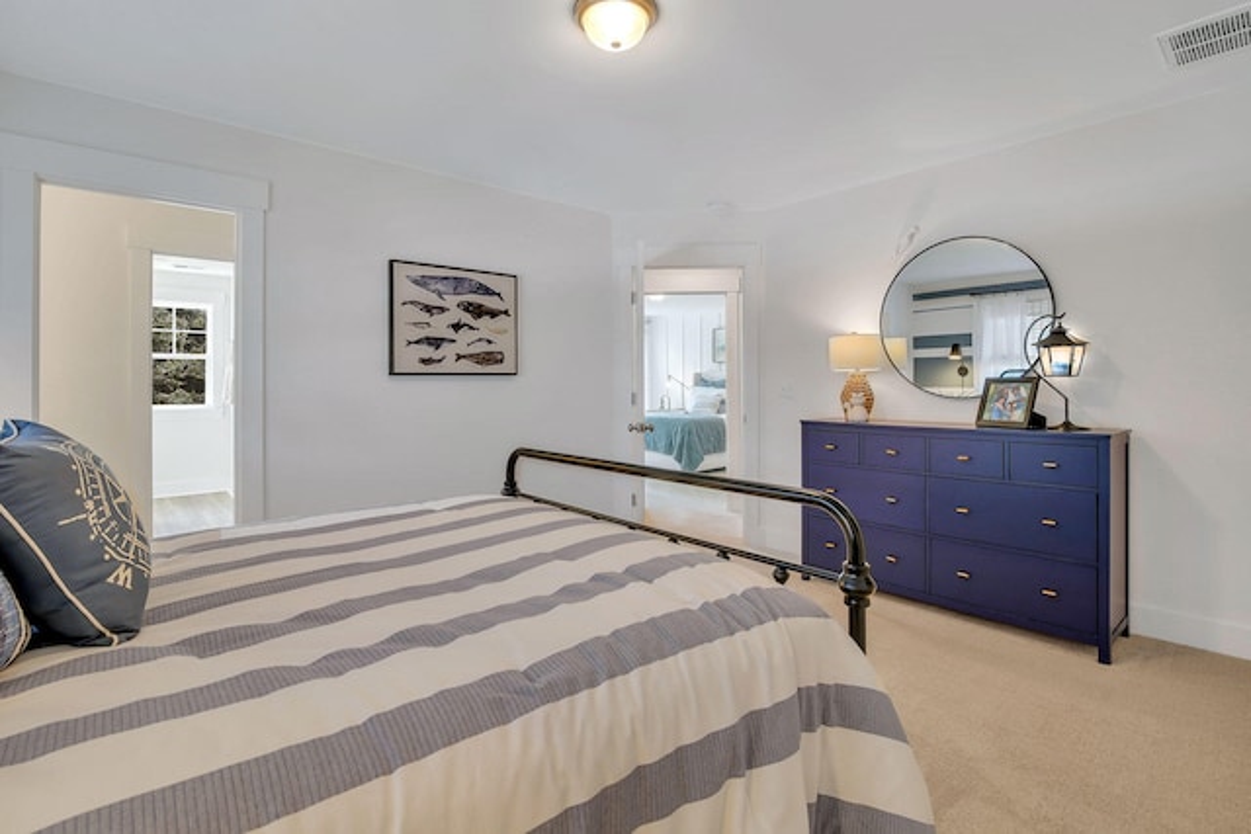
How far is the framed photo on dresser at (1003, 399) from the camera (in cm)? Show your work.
Endpoints: (979, 401), (1035, 401)
Actual span ≈ 27.3 cm
Apparent span = 1035 − 979 = 56 px
Focal length ≈ 600 px
Distance from the camera = focal length × actual span ÷ apparent span = 600 × 27.3 ÷ 56 = 292.5 cm
